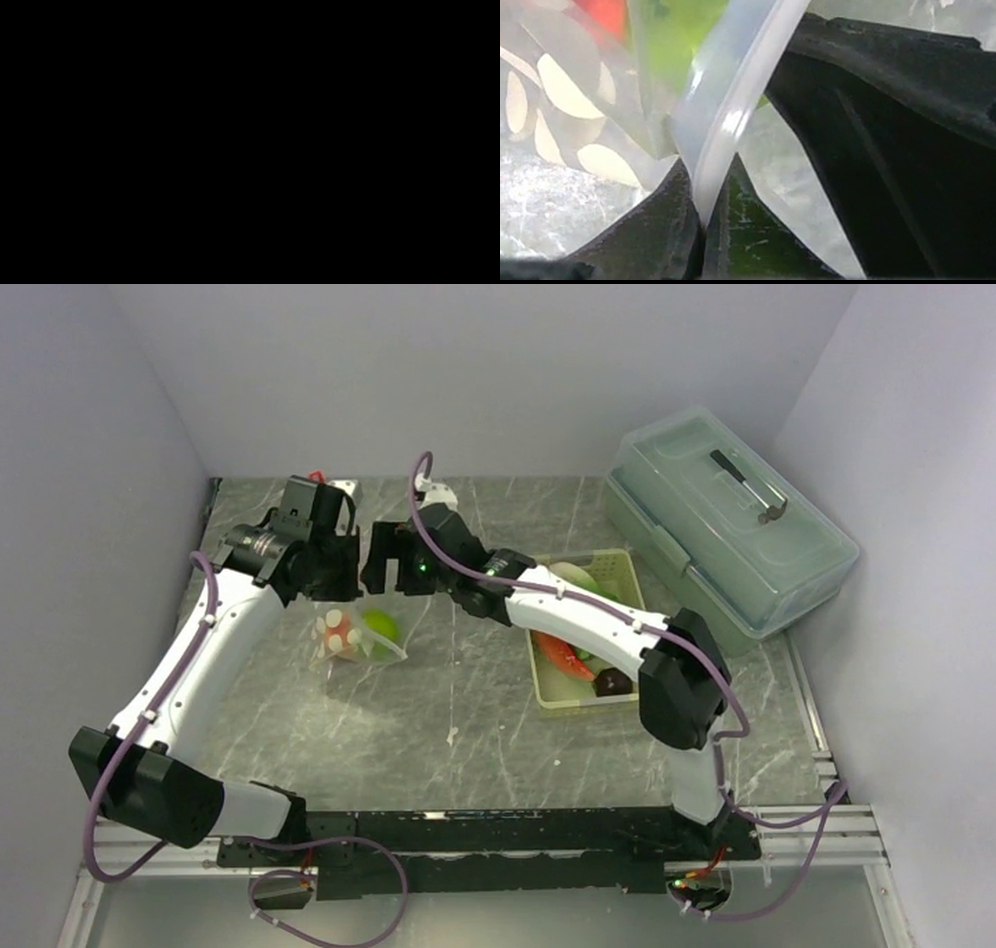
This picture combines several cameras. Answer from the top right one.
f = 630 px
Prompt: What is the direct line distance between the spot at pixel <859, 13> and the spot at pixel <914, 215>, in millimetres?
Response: Approximately 263 millimetres.

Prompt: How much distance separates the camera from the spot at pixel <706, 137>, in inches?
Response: Somewhere near 4.1 inches.

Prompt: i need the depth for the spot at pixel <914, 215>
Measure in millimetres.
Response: It's about 112 millimetres away.

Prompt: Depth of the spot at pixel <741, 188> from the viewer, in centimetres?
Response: Close to 11.3 centimetres.

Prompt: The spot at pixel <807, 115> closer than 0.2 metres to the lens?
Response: Yes.

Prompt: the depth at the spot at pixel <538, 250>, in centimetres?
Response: 39.0 centimetres or so.

